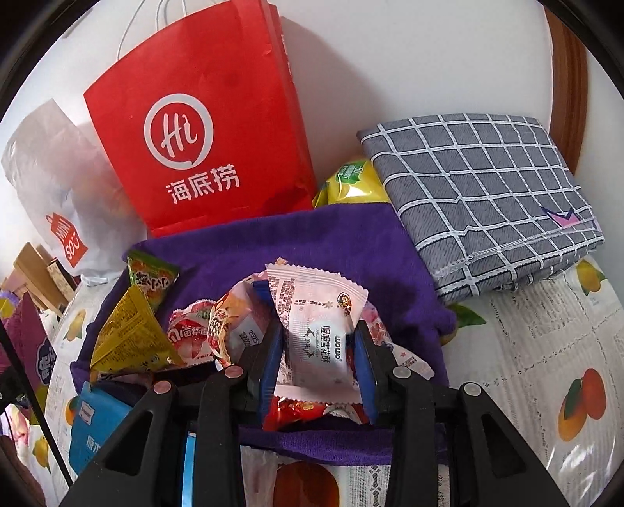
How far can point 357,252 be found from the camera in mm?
220

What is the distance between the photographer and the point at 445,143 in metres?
0.232

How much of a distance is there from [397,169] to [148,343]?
27.2cm

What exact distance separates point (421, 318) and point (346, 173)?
0.184 m

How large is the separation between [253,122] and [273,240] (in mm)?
124

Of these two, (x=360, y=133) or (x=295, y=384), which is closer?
(x=295, y=384)

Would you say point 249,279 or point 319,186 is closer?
point 249,279

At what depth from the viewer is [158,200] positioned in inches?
9.35

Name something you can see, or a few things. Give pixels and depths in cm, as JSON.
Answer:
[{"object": "small pale pink wrapped snack", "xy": [318, 332], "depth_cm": 10.5}, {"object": "folded grey checked cloth", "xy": [480, 195], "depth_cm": 20.3}, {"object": "purple towel", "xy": [332, 238], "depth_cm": 23.9}]

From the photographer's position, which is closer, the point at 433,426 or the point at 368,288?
the point at 433,426

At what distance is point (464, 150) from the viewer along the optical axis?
226 mm

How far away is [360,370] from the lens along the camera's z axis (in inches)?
3.46

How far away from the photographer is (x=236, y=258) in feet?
0.832

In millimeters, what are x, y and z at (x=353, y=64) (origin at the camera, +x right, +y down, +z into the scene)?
(46, -251, 219)

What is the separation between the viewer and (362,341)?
9.7 cm

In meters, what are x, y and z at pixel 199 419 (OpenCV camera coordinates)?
(-0.032, 0.043, 0.050)

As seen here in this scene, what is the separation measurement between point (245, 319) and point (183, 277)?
6.73 inches

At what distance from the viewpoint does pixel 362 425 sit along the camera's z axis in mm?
108
